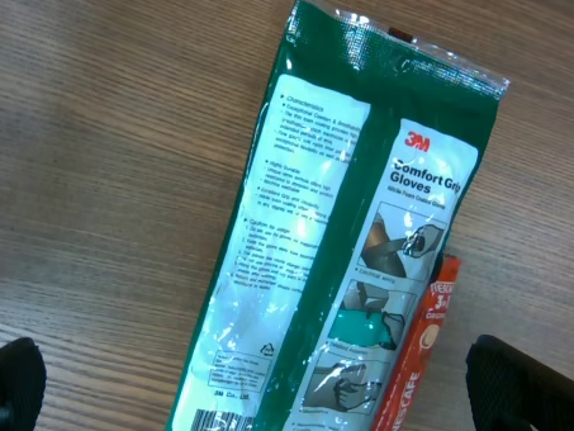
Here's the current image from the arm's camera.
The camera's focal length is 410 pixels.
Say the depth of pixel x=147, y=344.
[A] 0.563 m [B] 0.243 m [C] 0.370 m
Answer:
B
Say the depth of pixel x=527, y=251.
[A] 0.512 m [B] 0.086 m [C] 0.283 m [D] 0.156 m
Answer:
C
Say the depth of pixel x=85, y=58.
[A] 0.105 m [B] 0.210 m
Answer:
B
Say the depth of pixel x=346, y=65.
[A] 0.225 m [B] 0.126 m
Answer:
A
